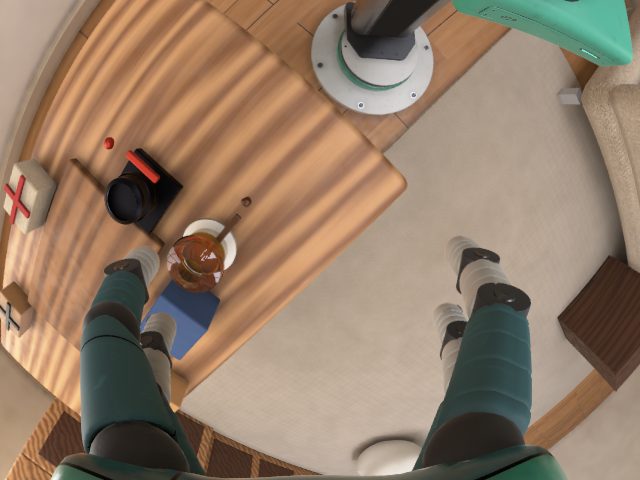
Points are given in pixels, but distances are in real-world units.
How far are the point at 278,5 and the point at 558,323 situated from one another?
2.452 m

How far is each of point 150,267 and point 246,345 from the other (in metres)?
1.436

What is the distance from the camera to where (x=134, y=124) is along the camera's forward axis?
1.233 ft

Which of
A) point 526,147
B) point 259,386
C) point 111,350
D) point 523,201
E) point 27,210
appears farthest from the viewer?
point 259,386

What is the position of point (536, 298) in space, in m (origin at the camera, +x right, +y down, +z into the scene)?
(1.309, 0.354, 1.429)

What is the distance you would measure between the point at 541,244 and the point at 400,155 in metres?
0.976

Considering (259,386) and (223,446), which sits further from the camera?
(223,446)

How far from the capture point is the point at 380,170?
0.425 meters

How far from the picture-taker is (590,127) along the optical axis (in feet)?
3.496

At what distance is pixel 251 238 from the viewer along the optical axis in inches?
17.86

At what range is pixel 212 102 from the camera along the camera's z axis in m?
0.376

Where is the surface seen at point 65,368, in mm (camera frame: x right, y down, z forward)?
(-724, 366, 562)

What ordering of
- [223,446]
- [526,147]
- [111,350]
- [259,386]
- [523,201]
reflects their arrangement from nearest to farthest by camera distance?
[111,350] → [526,147] → [523,201] → [259,386] → [223,446]

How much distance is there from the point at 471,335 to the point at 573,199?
5.948 feet

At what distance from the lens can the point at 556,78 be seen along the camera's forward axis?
98.0 cm

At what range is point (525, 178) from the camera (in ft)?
3.821

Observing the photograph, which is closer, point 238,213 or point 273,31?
point 238,213

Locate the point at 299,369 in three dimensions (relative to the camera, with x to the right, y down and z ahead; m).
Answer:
(-0.111, 0.698, 1.487)

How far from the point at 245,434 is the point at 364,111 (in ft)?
6.863

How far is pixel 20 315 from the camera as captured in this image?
0.429 m

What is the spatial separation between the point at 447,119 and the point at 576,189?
941 mm

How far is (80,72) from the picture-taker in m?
0.329

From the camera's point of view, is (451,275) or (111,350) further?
(451,275)
